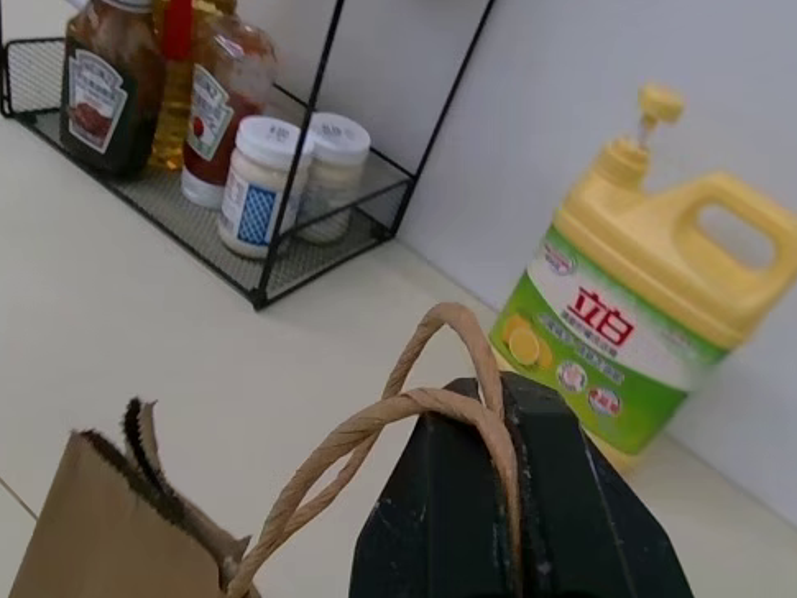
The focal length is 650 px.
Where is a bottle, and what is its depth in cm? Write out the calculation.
Position in the image: (630, 301)
Opposite edges: (563, 205), (726, 354)
Size in the image = sqrt((726 - 563)^2 + (354 - 205)^2) = 221 px
Physical size ≈ 14.0 cm
Depth = focal length * physical size / size in the image = 650 * 14.0 / 221 = 41.2 cm
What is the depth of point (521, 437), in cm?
7.1
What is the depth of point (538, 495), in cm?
6.5
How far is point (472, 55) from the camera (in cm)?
53.7
